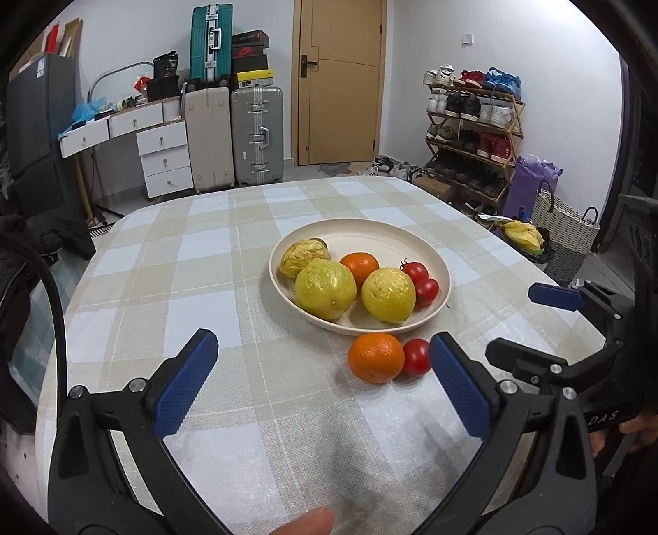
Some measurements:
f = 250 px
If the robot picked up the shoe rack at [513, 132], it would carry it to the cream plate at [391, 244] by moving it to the left in the frame.
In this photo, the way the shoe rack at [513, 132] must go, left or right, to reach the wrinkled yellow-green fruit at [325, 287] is left.
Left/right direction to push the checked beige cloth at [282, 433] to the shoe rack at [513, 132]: right.
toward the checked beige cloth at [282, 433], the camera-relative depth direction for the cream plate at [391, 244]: closer
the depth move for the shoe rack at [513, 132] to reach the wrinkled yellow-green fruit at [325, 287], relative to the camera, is closer
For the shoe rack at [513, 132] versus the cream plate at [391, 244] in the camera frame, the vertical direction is up.
